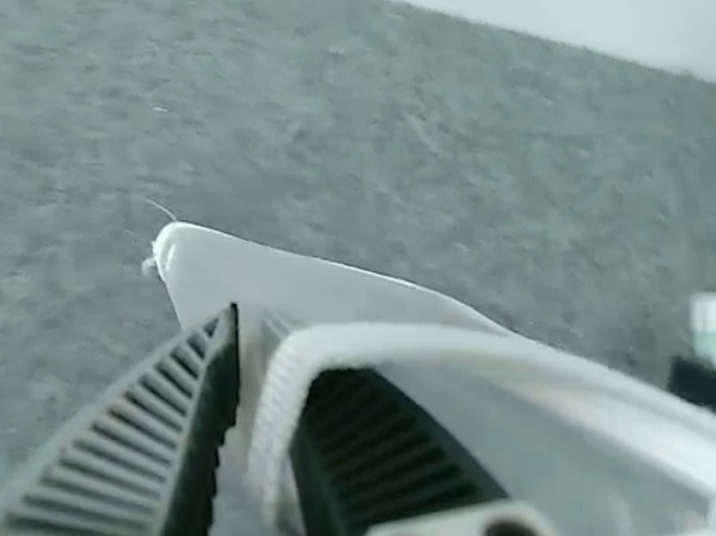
The spot at pixel <6, 372> is at a depth of 256 mm.
In terms of distance to the camera, between the spot at pixel <41, 259> and the spot at pixel <99, 467> the larger belongs to the spot at pixel <41, 259>.
Of the spot at pixel <30, 189> and the spot at pixel <71, 460>, nearest the camera position is the spot at pixel <71, 460>.
